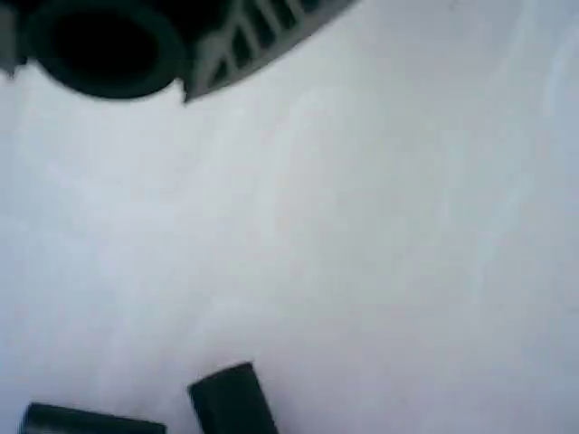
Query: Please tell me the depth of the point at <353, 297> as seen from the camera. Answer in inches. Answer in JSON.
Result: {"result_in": 10.5}
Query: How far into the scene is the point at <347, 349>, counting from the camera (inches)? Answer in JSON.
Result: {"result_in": 10.7}
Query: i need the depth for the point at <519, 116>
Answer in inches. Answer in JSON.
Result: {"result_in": 10.0}
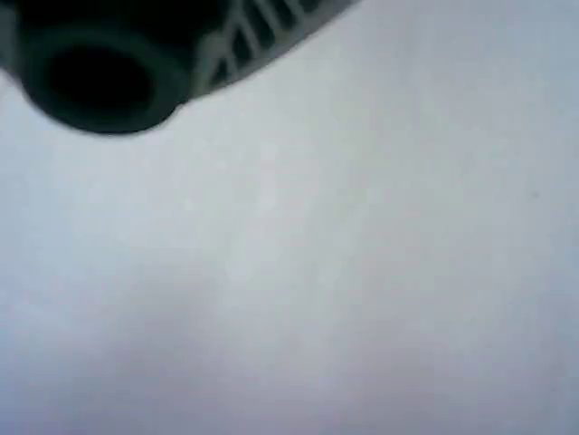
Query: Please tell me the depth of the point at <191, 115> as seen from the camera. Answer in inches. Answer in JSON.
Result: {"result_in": 7.0}
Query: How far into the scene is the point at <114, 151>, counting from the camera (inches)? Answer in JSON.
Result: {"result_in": 7.2}
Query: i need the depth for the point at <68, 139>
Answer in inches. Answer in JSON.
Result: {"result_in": 7.2}
